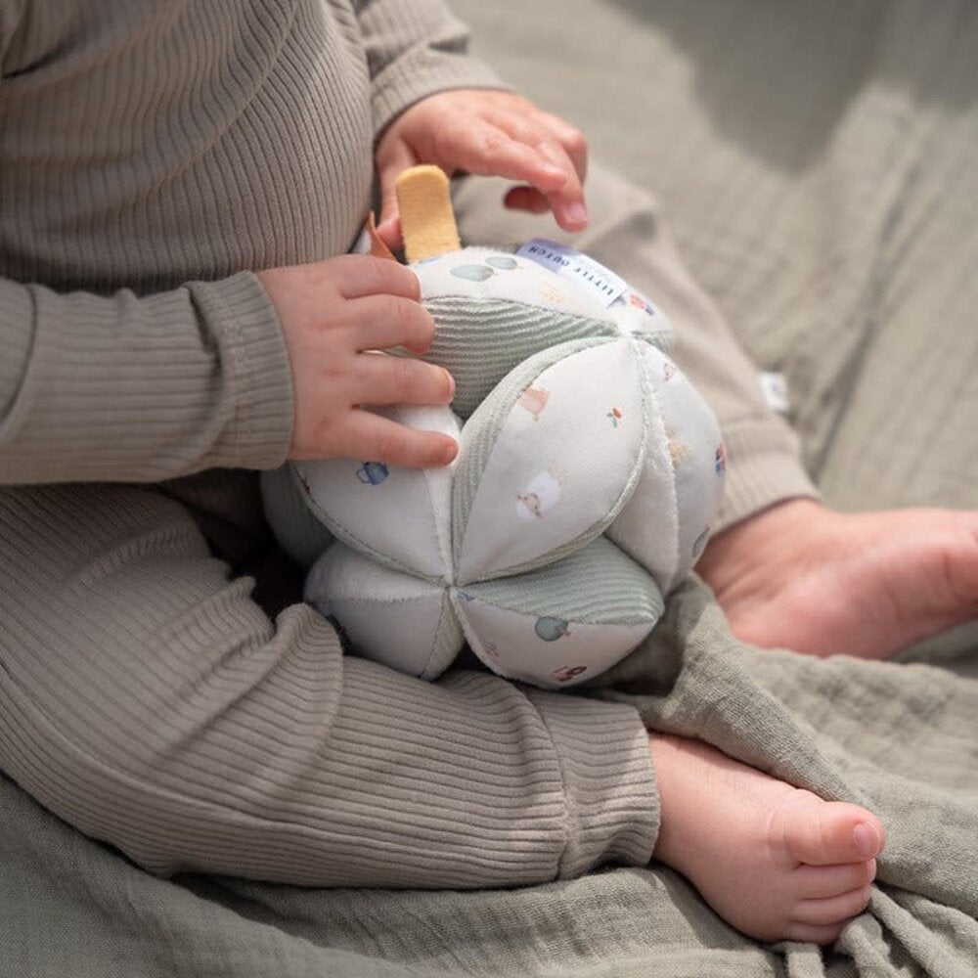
what is distance of the soft grasping ball toy to the camera
Options: 1.068 m | 0.241 m | 0.507 m | 0.114 m
Answer:
0.507 m
What's the z-distance of the surface at (935, 486) from the camera?
Options: 0.654 m | 0.304 m
Answer:
0.654 m
What depth does the camera see the surface at (34, 254) at?
Options: 1.045 m | 0.506 m | 0.245 m
Answer:
0.506 m
Give me the range from the camera to the surface at (176, 764).
Options: 0.248 m | 0.493 m
Answer:
0.493 m
